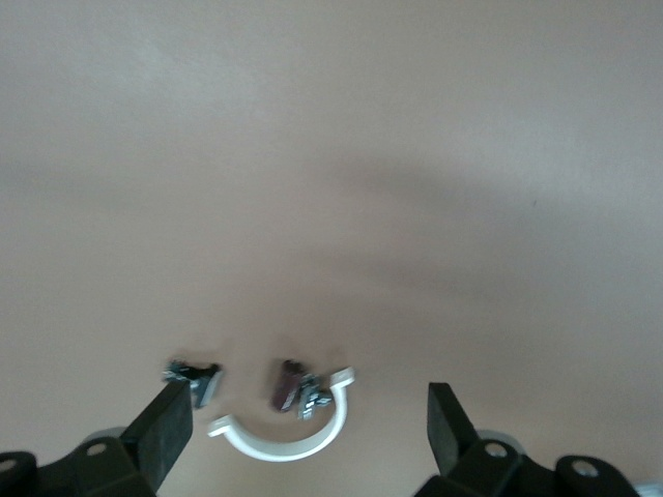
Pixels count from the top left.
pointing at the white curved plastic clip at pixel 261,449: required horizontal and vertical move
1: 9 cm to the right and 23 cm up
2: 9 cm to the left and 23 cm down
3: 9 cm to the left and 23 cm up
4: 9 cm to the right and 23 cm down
2
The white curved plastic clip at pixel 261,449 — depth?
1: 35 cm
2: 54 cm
2
